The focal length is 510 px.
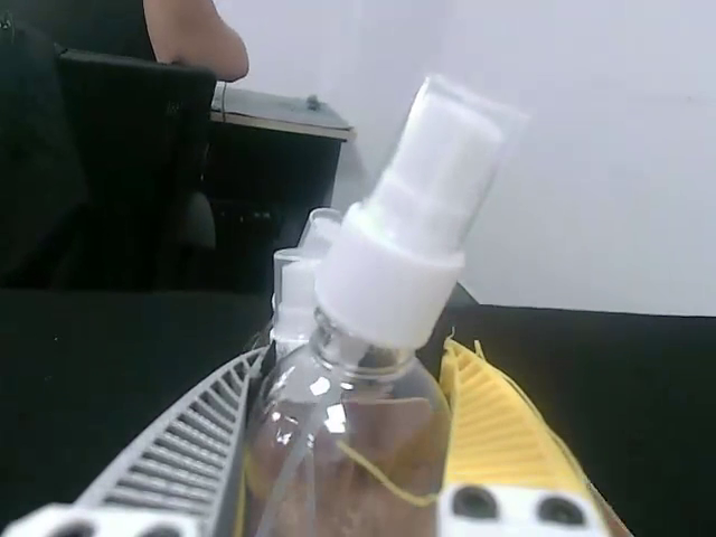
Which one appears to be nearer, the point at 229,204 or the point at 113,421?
the point at 113,421

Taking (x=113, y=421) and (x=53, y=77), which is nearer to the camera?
(x=113, y=421)

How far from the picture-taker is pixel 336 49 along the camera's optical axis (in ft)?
5.856

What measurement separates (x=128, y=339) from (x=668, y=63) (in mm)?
846

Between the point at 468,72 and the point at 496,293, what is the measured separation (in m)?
0.544

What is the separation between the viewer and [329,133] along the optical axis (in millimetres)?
1541

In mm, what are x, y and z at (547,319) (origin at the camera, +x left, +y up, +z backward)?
(-179, -51, -451)

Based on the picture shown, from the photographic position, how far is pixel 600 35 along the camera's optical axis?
89.3cm

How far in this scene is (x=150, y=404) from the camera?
0.979 feet

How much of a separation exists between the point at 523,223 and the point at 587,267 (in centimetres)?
19.1

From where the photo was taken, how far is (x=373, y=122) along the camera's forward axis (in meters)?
1.650

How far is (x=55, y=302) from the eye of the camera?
0.375 meters

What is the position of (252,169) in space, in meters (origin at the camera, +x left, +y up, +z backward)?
(0.291, 0.288, -1.601)

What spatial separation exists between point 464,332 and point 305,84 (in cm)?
151.9

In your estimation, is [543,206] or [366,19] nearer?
[543,206]

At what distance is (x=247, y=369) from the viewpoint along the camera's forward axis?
112mm

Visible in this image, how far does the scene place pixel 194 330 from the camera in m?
0.377
